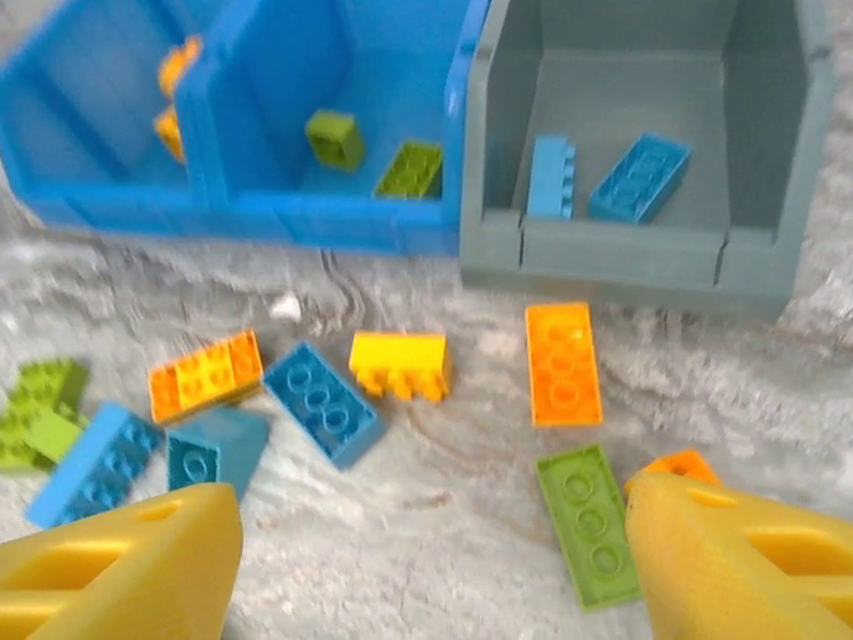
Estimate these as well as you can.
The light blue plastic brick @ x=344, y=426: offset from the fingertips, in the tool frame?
41 mm left; 109 mm down; 156 mm forward
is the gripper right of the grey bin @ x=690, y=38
no
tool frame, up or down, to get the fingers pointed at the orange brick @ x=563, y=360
down
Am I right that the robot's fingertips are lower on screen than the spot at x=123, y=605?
no
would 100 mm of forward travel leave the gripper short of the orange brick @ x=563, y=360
yes
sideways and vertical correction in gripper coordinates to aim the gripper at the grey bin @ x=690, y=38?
189 mm right; 60 mm up
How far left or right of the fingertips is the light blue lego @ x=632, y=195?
119 mm right
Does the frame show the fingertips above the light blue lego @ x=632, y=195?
no
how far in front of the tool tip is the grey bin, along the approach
~373 mm
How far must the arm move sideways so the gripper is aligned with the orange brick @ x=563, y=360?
67 mm right
